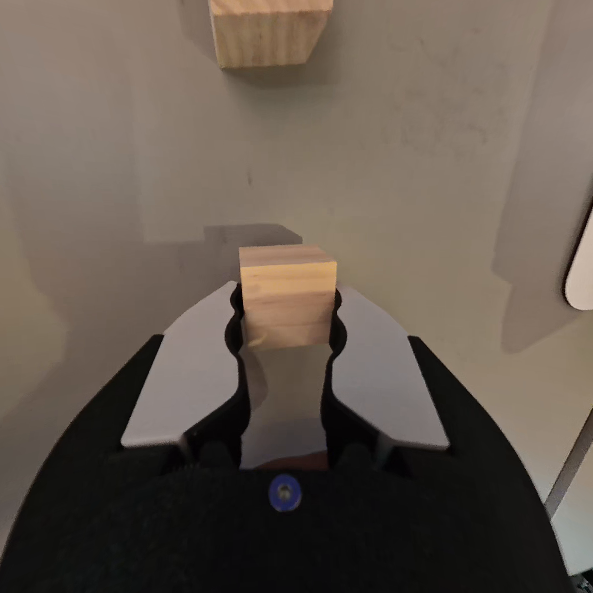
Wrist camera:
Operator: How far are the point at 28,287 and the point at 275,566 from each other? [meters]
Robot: 0.166m
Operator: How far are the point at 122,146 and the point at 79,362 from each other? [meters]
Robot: 0.117m
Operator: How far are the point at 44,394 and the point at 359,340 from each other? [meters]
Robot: 0.182m
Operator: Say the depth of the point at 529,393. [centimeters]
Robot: 24.2cm
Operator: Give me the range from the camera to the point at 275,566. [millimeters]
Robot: 40mm
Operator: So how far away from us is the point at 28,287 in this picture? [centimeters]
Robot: 13.1cm
